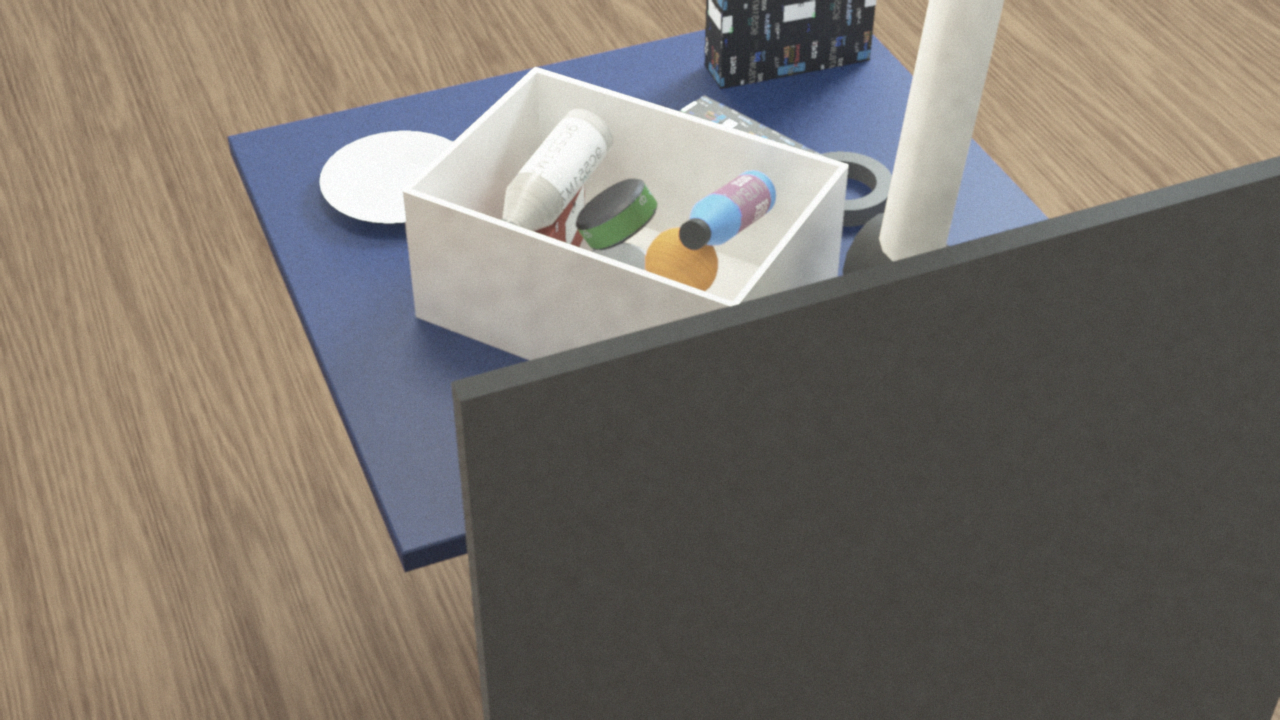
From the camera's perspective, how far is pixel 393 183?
2.105m

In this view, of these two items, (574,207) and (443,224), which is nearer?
(443,224)

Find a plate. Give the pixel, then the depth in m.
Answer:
(378, 173), 2.120 m

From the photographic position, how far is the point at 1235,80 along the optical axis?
145.44 inches

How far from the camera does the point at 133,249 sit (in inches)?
129.14

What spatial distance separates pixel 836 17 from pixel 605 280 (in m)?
0.670

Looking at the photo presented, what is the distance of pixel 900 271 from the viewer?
1250 millimetres

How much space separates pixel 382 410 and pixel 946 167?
615mm

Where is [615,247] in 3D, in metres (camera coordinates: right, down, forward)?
(-0.026, -0.119, 1.883)

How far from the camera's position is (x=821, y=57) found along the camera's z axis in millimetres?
2278

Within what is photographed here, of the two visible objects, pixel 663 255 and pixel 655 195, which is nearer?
pixel 663 255

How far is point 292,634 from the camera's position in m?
2.612

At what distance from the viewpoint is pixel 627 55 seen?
7.604 ft

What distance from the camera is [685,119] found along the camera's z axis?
1.915m

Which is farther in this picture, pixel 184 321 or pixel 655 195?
pixel 184 321

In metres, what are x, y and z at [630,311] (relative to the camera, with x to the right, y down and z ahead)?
(-0.009, -0.048, 1.758)

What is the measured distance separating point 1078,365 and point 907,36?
2542 millimetres

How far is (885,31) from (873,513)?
8.497 feet
